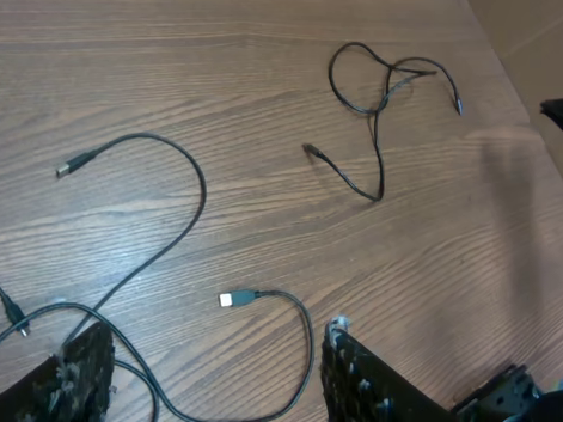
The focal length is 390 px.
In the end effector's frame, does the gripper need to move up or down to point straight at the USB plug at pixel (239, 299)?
down
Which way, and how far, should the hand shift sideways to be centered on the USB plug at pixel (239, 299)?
right by 0.7 inches
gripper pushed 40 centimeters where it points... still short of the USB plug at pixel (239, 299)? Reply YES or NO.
NO
